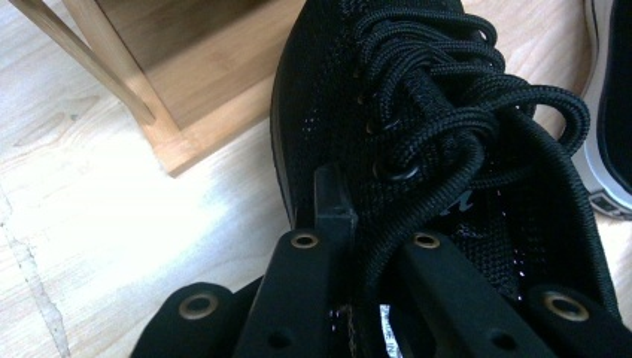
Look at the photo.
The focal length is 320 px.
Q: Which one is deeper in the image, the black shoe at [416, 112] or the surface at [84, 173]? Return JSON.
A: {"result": "surface at [84, 173]"}
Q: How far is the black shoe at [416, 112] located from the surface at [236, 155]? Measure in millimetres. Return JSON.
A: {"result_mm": 144}
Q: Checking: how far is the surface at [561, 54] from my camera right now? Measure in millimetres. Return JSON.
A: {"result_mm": 232}
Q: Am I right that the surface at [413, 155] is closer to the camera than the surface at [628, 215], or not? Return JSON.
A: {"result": true}
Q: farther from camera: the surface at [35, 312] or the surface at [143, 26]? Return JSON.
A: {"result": "surface at [143, 26]"}
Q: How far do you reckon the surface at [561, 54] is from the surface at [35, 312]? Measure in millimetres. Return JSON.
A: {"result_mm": 380}
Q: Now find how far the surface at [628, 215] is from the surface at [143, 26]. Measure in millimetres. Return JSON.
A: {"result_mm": 337}
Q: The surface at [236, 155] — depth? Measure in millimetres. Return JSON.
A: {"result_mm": 211}
